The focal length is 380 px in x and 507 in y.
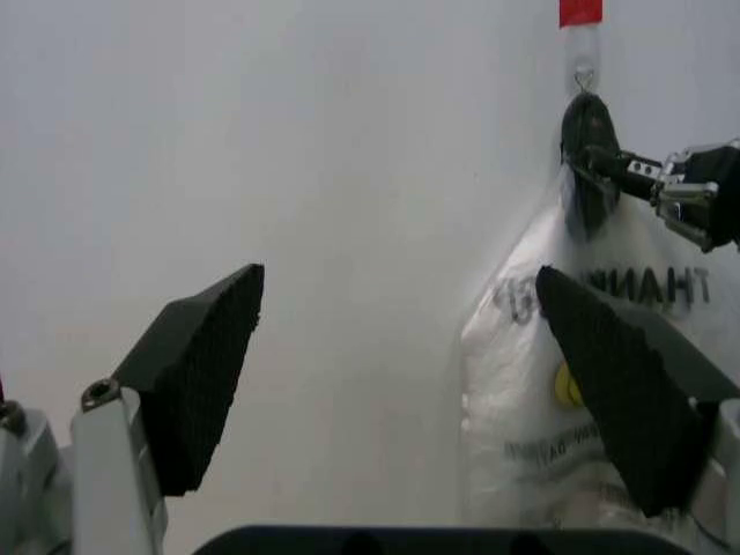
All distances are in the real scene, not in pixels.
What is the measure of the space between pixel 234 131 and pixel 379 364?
0.956 feet

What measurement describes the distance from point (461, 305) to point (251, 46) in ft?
1.172

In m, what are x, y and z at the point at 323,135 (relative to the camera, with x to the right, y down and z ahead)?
(-0.057, -0.132, 0.468)

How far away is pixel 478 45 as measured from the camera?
452 millimetres

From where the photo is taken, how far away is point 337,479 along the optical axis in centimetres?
51.7

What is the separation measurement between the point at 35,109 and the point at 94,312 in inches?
8.10

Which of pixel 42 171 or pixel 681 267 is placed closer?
pixel 681 267

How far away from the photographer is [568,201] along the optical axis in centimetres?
43.5

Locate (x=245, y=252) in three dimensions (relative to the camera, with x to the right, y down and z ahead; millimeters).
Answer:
(-160, -24, 487)

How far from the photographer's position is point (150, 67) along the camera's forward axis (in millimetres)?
465

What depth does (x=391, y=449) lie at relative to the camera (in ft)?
1.672

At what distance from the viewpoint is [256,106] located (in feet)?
1.532

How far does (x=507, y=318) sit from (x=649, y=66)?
28.4 cm

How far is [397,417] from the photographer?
0.505 meters

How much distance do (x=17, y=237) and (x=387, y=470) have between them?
0.548 metres

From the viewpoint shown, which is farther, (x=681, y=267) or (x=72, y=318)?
(x=72, y=318)

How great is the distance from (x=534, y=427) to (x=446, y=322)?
138 mm

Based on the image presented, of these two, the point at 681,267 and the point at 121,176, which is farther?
the point at 121,176

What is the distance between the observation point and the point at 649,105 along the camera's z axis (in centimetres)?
45.4

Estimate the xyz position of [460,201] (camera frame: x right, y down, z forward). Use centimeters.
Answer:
(11.5, -7.1, 47.2)

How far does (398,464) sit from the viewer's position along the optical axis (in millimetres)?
512
